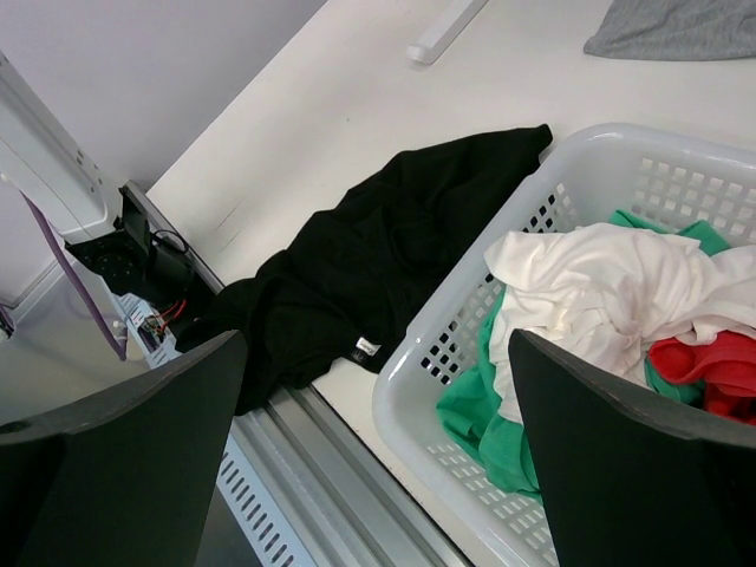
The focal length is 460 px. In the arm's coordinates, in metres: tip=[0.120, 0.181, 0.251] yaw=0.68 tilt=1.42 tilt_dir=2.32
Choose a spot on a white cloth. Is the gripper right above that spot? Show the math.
White cloth: pixel (605, 289)
Going straight down, the gripper lands at: (485, 440)
Gap right in the picture ~ 0.081 m
Gap up in the picture ~ 0.060 m
Picture right, in the arm's axes = (cos(yaw), sin(yaw)) = (cos(0.68), sin(0.68)) = (0.778, 0.629)
Picture up, in the arm's axes = (-sin(yaw), cos(yaw)) = (-0.629, 0.778)
Move = gap right * picture right + gap up * picture up = 0.081 * (0.778, 0.629) + 0.060 * (-0.629, 0.778) = (0.025, 0.098) m
New position = tip + move = (0.120, 0.181) + (0.025, 0.098) = (0.145, 0.279) m
Length of the move = sqrt(0.025**2 + 0.098**2) = 0.101 m
Lined up (within 0.02 m)? 0.101 >= 0.02, so no
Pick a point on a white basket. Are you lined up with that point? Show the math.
White basket: pixel (667, 177)
Going straight down, the gripper lands at: (485, 440)
Gap right in the picture ~ 0.139 m
Gap up in the picture ~ 0.153 m
Picture right, in the arm's axes = (cos(yaw), sin(yaw)) = (cos(0.68), sin(0.68)) = (0.778, 0.629)
Picture up, in the arm's axes = (-sin(yaw), cos(yaw)) = (-0.629, 0.778)
Move = gap right * picture right + gap up * picture up = 0.139 * (0.778, 0.629) + 0.153 * (-0.629, 0.778) = (0.012, 0.206) m
New position = tip + move = (0.120, 0.181) + (0.012, 0.206) = (0.132, 0.387) m
Length of the move = sqrt(0.012**2 + 0.206**2) = 0.206 m
Lined up (within 0.02 m)? 0.206 >= 0.02, so no
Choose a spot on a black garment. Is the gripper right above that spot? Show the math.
Black garment: pixel (366, 260)
Going straight down, the gripper lands at: (485, 440)
Gap right in the picture ~ -0.094 m
Gap up in the picture ~ 0.170 m
Picture right, in the arm's axes = (cos(yaw), sin(yaw)) = (cos(0.68), sin(0.68)) = (0.778, 0.629)
Picture up, in the arm's axes = (-sin(yaw), cos(yaw)) = (-0.629, 0.778)
Move = gap right * picture right + gap up * picture up = -0.094 * (0.778, 0.629) + 0.170 * (-0.629, 0.778) = (-0.180, 0.073) m
New position = tip + move = (0.120, 0.181) + (-0.180, 0.073) = (-0.060, 0.254) m
Length of the move = sqrt((-0.180)**2 + 0.073**2) = 0.194 m
Lined up (within 0.02 m)? 0.194 >= 0.02, so no
